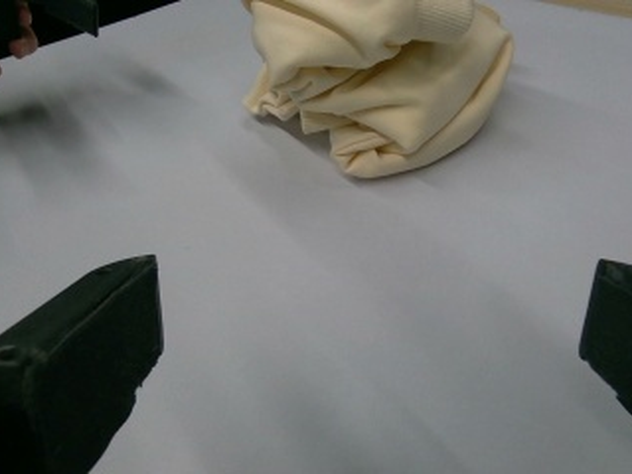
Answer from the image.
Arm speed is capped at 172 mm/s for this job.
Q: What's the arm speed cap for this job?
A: 172 mm/s
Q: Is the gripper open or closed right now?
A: It's open, with the jaws well apart.
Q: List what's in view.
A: A bunched cream garment, a pale work surface, two dark gripper jaws, and a dark object with some fingertips at the top left.
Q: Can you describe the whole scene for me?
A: A crumpled cream garment with a ribbed band sits on a pale, smooth surface near the top of the view. Two dark gripper jaws come in from the left and right edges. Another dark object and what looks like part of a hand show at the top left.
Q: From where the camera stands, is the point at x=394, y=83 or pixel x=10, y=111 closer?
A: The point at x=394, y=83.
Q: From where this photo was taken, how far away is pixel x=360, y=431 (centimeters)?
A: 14.1 cm.
